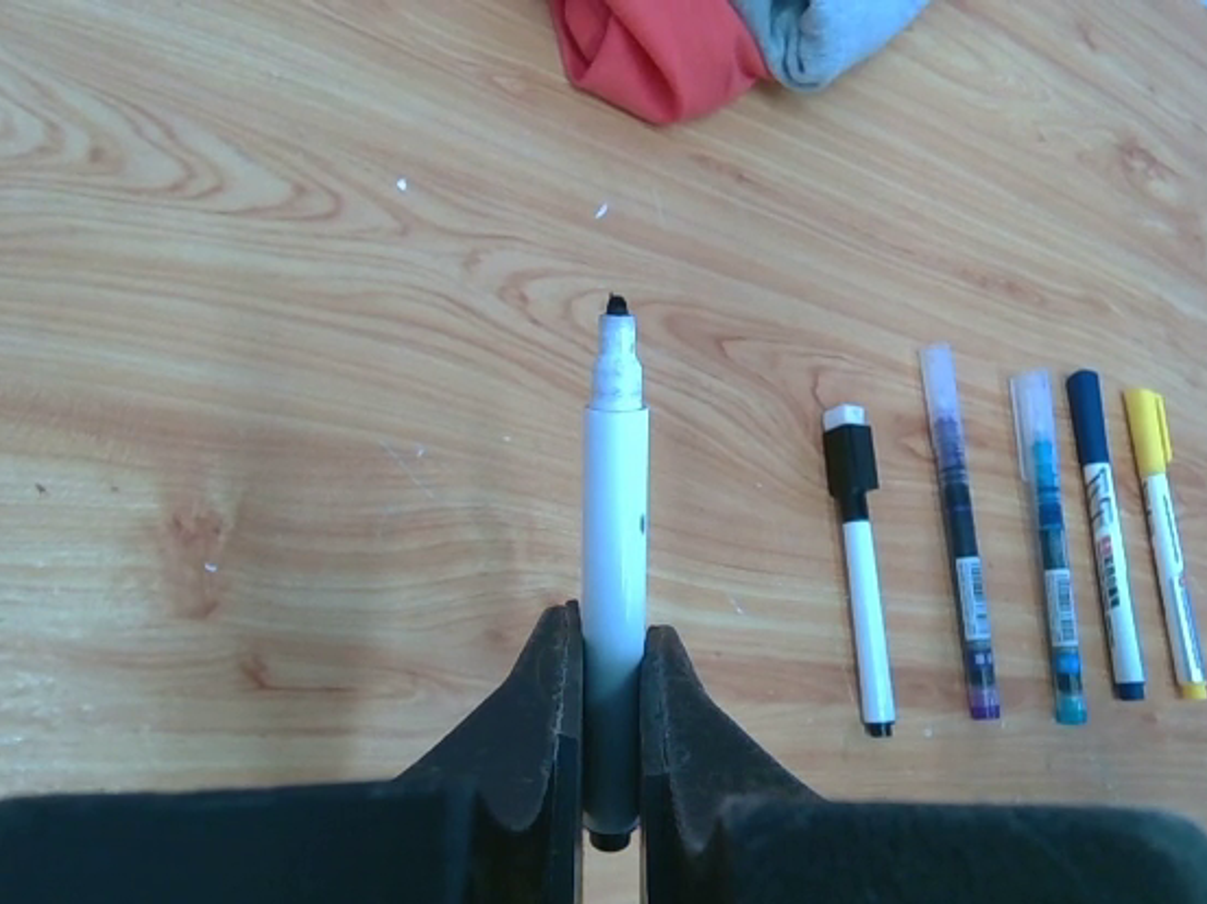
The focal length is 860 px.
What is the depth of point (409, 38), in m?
0.25
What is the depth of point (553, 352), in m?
0.25
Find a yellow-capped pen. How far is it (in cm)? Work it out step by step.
Location: (1153, 448)
Edges: (1142, 389), (1195, 697)
Size in pixels = sqrt((1195 - 1142)**2 + (697 - 389)**2) = 313 px
Real size ~ 13.9 cm
Depth = focal length * real size / size in pixels = 860 * 13.9 / 313 = 38.2 cm
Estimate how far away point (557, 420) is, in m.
0.25
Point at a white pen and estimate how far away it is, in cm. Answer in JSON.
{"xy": [618, 415], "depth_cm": 11.3}
